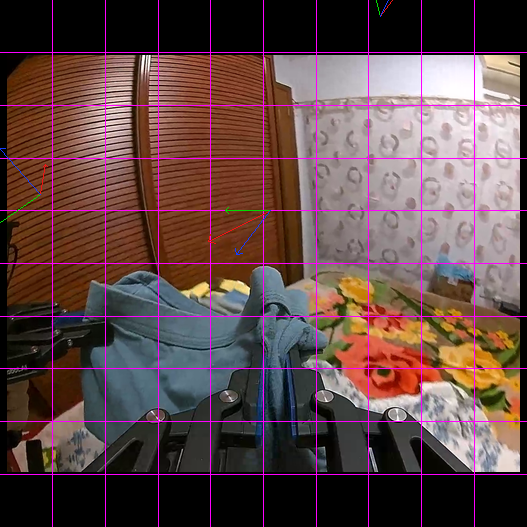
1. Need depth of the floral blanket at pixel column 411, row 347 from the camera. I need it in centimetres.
73.8
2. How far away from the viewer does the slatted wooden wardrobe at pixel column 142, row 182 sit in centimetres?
76.0
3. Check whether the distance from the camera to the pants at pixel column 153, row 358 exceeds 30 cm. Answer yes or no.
No
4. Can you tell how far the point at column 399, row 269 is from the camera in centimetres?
181.1
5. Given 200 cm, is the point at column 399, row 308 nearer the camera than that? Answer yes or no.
Yes
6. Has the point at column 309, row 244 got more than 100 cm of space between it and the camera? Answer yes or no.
Yes
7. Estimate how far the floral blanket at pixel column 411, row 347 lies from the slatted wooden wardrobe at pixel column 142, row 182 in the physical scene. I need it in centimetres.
114.2
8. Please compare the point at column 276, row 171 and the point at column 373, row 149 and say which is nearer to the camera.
point at column 276, row 171
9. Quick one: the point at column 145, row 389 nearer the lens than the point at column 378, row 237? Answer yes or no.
Yes
